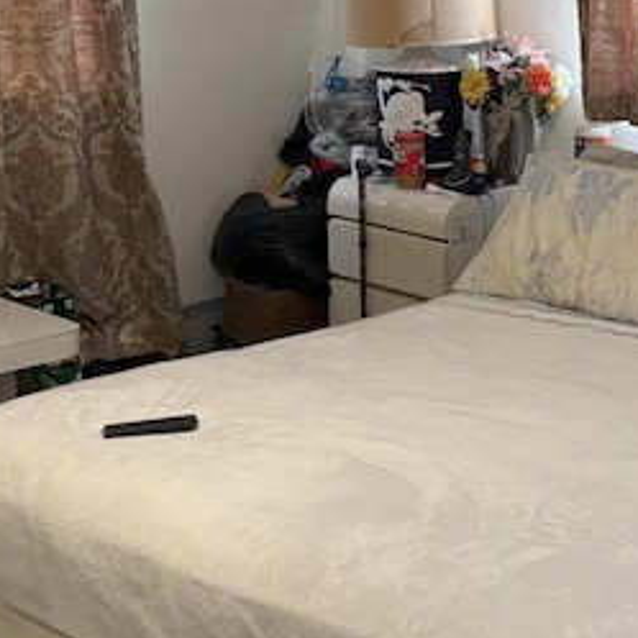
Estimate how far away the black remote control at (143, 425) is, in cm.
339.6
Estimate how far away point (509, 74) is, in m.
5.195
